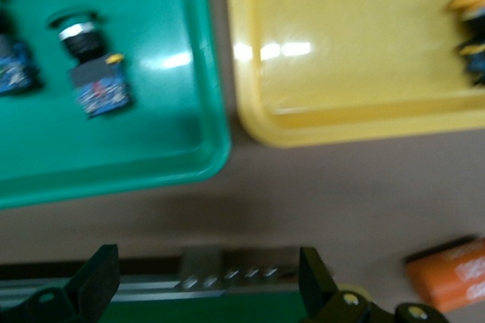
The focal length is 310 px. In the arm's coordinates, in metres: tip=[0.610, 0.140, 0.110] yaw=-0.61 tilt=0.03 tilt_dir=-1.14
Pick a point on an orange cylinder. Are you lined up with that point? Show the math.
Orange cylinder: pixel (449, 273)
Where the gripper would land: (215, 192)
Offset right in the image ≈ 0.203 m
Offset up in the image ≈ -0.069 m
Image right, in the arm's axes = (cos(yaw), sin(yaw)) = (cos(-0.61), sin(-0.61)) = (0.820, -0.573)
Image up, in the arm's axes = (-sin(yaw), cos(yaw)) = (0.573, 0.820)
Move = offset right * image right + offset up * image up = 0.203 * (0.820, -0.573) + (-0.069) * (0.573, 0.820) = (0.127, -0.173) m
Goal = tip + move = (0.610, 0.140) + (0.127, -0.173) = (0.737, -0.033) m
Distance to move = sqrt(0.127^2 + (-0.173)^2) = 0.215 m
Lined up (within 0.02 m)? 0.215 >= 0.02, so no
